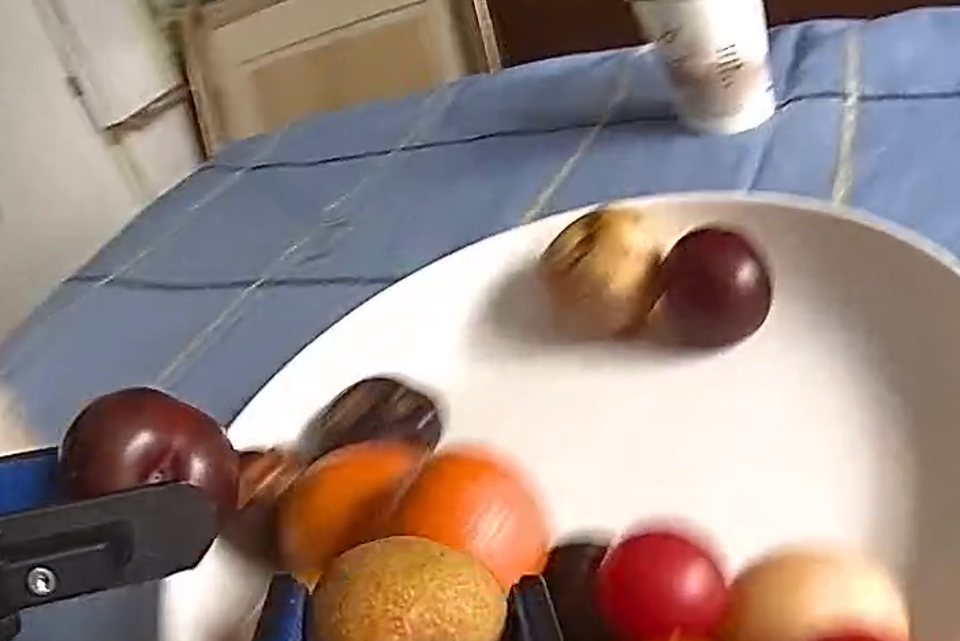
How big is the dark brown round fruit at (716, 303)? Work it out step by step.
True size ~ 3.9 cm
Edge pixels: (716, 227), (716, 346)
Size in the image = 346 - 227 = 119 px
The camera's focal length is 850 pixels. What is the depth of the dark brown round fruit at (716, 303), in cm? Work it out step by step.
Distance from the camera = focal length * true size / size in the image = 850 * 3.9 / 119 = 27.9 cm
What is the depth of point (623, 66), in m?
0.533
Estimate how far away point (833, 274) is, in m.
0.255
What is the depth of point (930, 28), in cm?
39.9
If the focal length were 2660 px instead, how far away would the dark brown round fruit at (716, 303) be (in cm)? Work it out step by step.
Distance from the camera = focal length * true size / size in the image = 2660 * 3.9 / 119 = 87.2 cm
